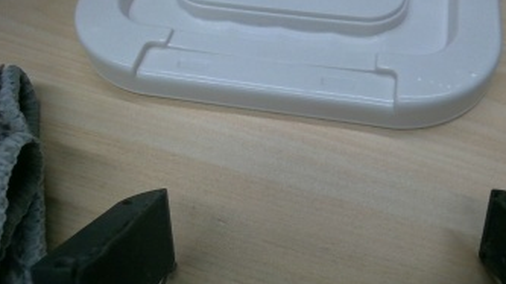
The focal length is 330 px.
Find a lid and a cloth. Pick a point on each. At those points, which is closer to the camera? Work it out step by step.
Lid: pixel (295, 70), depth ≈ 11.7 cm
Cloth: pixel (5, 170), depth ≈ 8.5 cm
Compare the depths: 8.5 < 11.7
Closer to the camera: cloth
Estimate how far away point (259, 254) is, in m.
0.100
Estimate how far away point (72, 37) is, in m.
0.142
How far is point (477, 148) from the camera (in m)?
0.114
